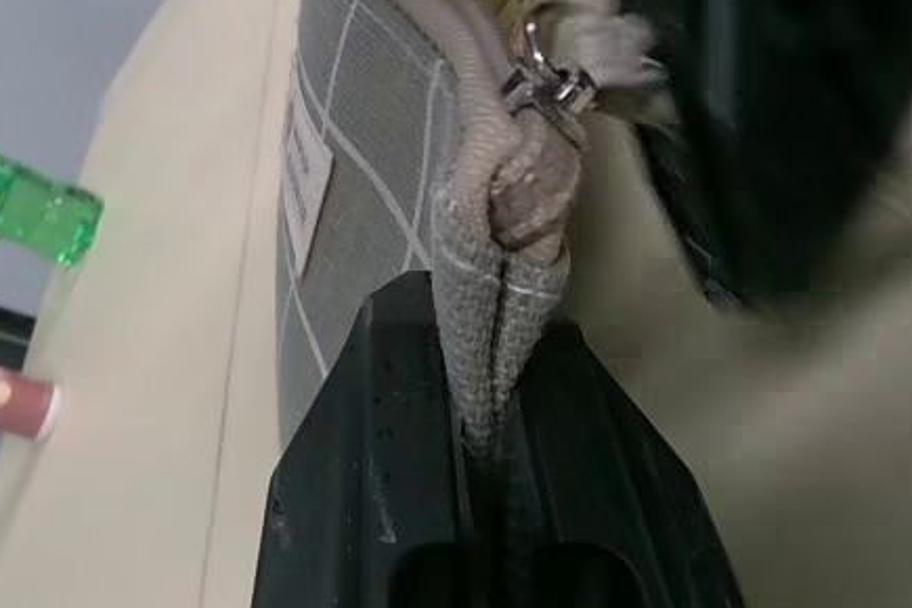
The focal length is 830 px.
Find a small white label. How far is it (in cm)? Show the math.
Location: (305, 170)
Edges: (297, 277), (311, 121)
Apparent span = √((311 - 297)² + (277 - 121)²) = 157 px
Real span ≈ 3.2 cm
Depth = focal length × real span / apparent span = 830 × 3.2 / 157 = 16.9 cm
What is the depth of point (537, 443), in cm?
6.4
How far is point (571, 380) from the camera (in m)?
0.069
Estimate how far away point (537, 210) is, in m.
0.069
